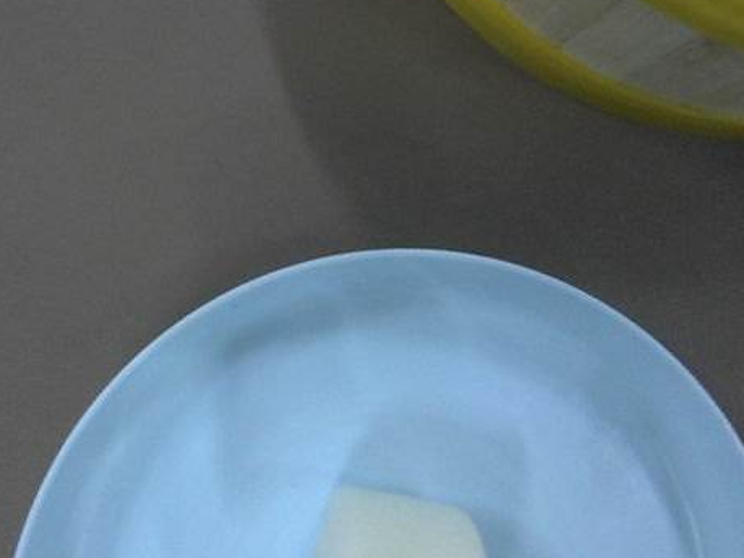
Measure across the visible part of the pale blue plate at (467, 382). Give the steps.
Real span ≈ 15.9 cm
Opposite edges: (62, 450), (743, 450)
Span in pixels = 743 - 62 = 681 px
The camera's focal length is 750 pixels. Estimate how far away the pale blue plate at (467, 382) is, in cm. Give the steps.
Depth = focal length · real span / span in pixels = 750 · 15.9 / 681 = 17.5 cm
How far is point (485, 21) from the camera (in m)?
0.188
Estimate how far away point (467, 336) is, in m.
0.193
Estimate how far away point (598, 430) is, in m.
0.192
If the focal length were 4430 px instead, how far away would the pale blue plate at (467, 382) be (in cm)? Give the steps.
Depth = focal length · real span / span in pixels = 4430 · 15.9 / 681 = 103.4 cm
